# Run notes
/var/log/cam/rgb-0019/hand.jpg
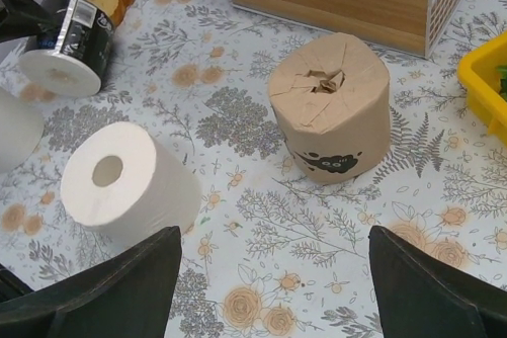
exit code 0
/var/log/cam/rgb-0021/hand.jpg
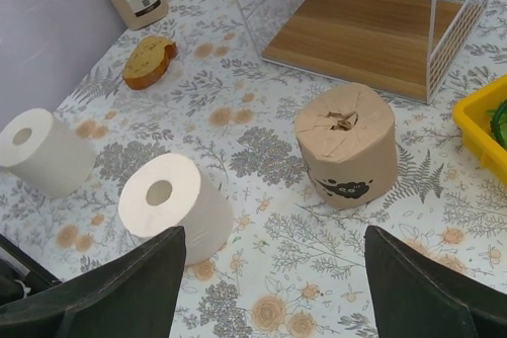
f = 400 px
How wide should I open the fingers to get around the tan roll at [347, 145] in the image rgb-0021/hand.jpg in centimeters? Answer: about 10.0 cm
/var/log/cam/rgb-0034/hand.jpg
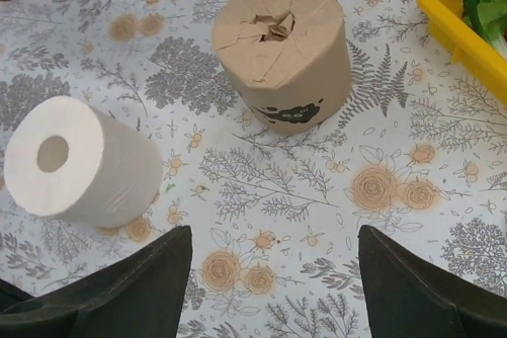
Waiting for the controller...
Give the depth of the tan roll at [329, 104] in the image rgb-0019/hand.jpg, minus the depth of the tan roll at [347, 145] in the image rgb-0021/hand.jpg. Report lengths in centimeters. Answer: -7.3 cm
